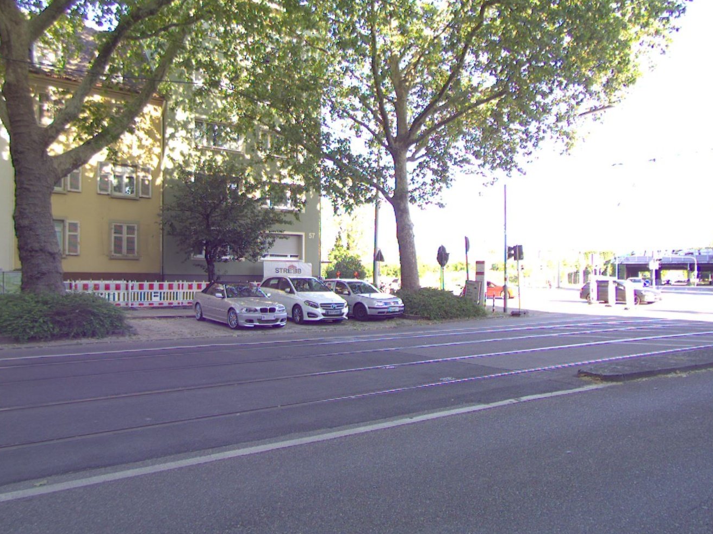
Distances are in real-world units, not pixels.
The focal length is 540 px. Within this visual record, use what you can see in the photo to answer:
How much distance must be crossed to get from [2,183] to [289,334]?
702 inches

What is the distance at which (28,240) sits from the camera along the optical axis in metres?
13.1

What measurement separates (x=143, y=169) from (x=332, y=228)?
4219 centimetres

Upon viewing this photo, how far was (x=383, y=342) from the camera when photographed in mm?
11465

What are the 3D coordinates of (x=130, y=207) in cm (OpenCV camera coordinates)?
(-1147, -294, 2610)

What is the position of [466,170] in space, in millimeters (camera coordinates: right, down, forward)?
(6200, -5324, 31665)

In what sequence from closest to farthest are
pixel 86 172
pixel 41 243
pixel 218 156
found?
pixel 41 243 → pixel 86 172 → pixel 218 156

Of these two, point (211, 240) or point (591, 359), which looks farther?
point (211, 240)

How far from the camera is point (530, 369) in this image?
843 centimetres

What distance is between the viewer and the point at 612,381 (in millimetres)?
7824

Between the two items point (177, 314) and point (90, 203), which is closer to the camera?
point (177, 314)

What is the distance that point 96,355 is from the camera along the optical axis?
8.84 m

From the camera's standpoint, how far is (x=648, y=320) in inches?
731

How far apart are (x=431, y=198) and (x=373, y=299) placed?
932cm

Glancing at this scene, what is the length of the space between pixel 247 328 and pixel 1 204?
15.1 meters

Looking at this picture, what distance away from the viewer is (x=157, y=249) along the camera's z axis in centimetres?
2698

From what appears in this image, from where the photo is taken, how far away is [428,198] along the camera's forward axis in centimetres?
2692

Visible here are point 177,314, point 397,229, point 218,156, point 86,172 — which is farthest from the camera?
point 218,156

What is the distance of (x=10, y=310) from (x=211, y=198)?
15114 mm

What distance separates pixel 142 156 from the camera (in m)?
26.5

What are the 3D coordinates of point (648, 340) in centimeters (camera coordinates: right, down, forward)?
(642, 157, 1275)

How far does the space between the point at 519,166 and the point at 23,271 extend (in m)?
22.2

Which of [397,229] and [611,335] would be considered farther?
[397,229]
